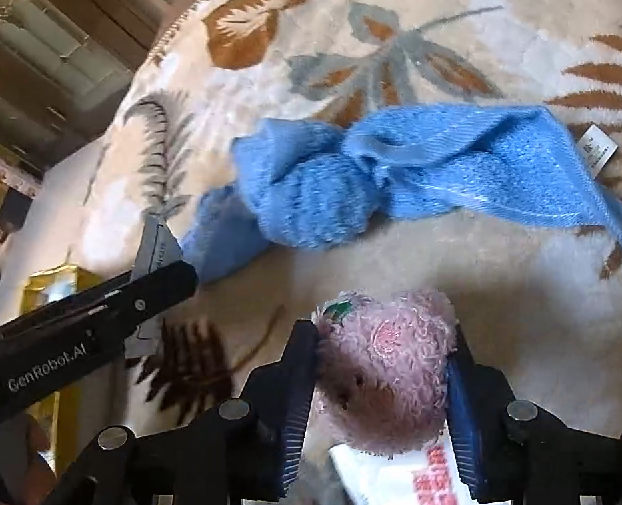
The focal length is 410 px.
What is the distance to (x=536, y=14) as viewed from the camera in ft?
0.580

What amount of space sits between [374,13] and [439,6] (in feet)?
0.168

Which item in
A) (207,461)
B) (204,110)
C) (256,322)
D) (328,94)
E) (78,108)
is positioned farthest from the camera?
(78,108)

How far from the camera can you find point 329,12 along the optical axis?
0.272 m

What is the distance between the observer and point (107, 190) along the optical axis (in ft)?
1.209

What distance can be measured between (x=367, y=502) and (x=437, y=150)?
144 mm

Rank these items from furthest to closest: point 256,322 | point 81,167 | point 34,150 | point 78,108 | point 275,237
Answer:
1. point 34,150
2. point 81,167
3. point 78,108
4. point 256,322
5. point 275,237

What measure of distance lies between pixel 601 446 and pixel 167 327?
0.240m

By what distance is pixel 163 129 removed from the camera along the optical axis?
1.125 ft

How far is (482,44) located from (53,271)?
346 millimetres

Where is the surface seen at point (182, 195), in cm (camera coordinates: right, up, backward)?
(-9.4, 4.0, -28.7)

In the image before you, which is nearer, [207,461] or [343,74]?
[207,461]

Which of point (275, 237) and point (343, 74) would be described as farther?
point (343, 74)

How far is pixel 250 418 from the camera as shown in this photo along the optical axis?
0.252 feet

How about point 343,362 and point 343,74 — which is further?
point 343,74

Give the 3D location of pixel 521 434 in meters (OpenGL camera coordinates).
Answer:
(0.039, -0.036, -0.066)

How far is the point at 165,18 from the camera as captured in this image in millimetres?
522

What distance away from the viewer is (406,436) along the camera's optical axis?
10.2 cm

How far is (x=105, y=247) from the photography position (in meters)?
0.333

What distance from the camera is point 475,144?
15.2 cm

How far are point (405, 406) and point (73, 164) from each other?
7.435 feet

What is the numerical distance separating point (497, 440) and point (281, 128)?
0.491ft

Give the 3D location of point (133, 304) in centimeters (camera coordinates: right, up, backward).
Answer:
(-7.8, -2.3, -16.7)
